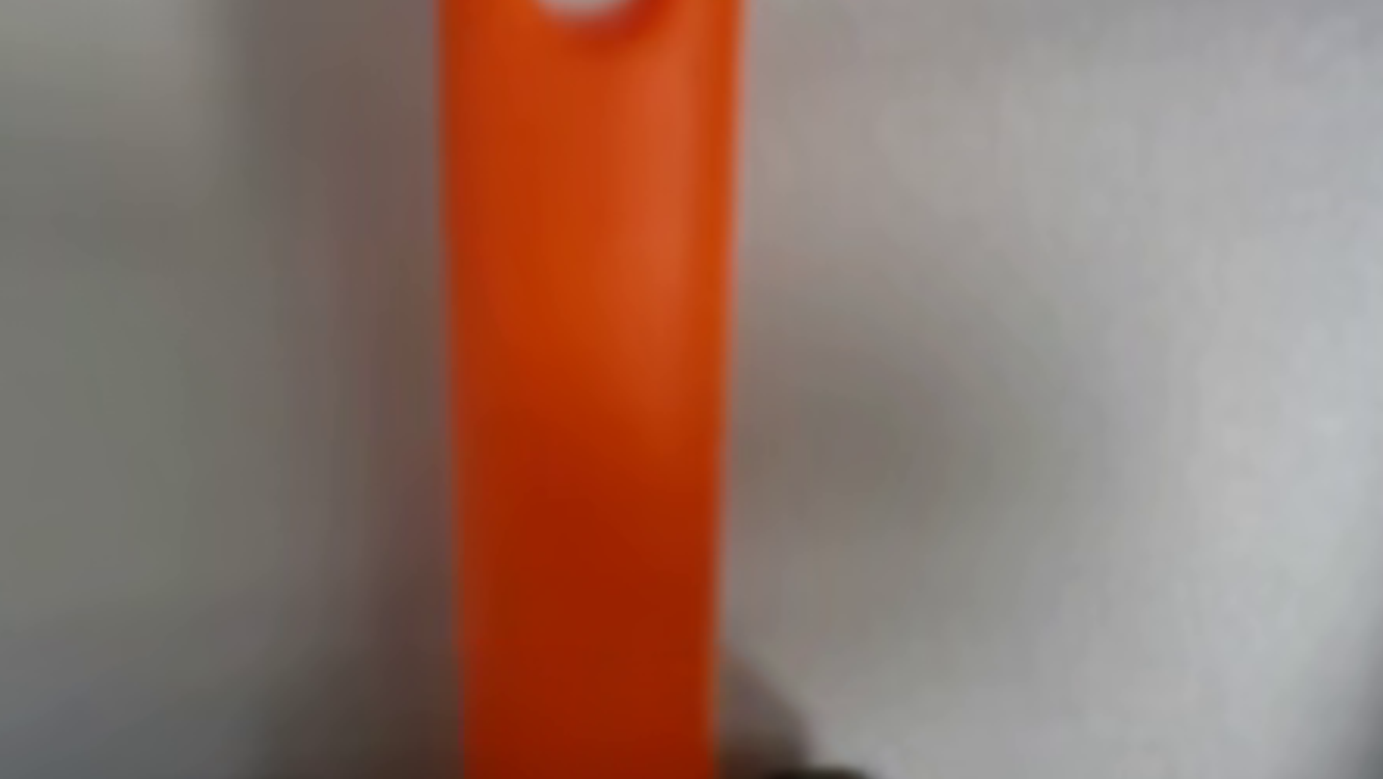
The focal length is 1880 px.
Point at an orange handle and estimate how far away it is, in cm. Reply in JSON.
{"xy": [590, 425], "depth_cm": 9.5}
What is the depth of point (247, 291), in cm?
11.0
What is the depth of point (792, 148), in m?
0.11
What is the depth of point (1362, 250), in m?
0.11
